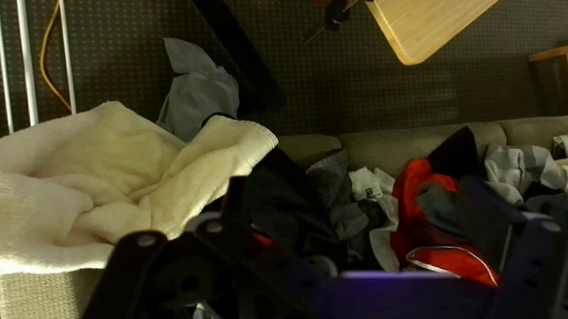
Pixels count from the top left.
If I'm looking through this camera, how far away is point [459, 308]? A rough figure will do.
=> 9 centimeters.
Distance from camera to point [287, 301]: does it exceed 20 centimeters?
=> No.
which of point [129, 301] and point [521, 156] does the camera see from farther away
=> Point [521, 156].
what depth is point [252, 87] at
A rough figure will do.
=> 128 centimeters.
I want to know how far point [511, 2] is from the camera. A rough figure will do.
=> 173 centimeters.
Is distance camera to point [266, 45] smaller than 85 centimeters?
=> No.
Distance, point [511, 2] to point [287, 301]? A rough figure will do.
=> 208 centimeters.
